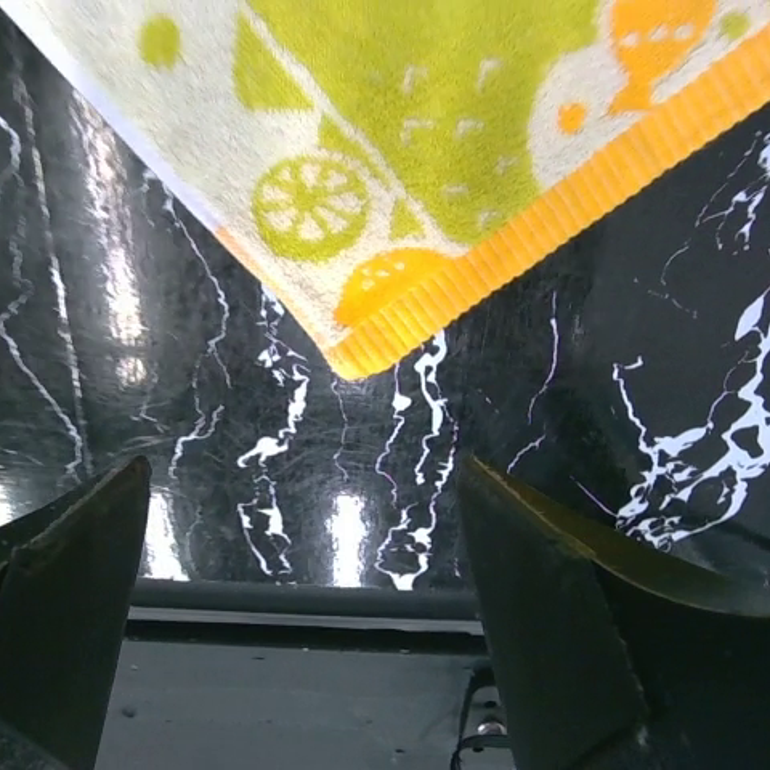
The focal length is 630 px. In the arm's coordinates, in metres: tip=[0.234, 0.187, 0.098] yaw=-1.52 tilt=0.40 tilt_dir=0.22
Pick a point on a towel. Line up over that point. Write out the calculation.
Towel: at (389, 156)
Going straight down, the gripper lands at: (319, 337)
Offset right in the picture: about 0.021 m
Offset up in the picture: about 0.061 m
Picture right, in the arm's axes = (cos(yaw), sin(yaw)) = (cos(-1.52), sin(-1.52)) = (0.051, -0.999)
Picture up, in the arm's axes = (-sin(yaw), cos(yaw)) = (0.999, 0.051)
Move = offset right * picture right + offset up * picture up = 0.021 * (0.051, -0.999) + 0.061 * (0.999, 0.051) = (0.062, -0.018) m
New position = tip + move = (0.234, 0.187) + (0.062, -0.018) = (0.296, 0.169) m
Distance to move = sqrt(0.062^2 + (-0.018)^2) = 0.065 m
Lined up before the move (within 0.02 m)? 0.065 >= 0.02, so no
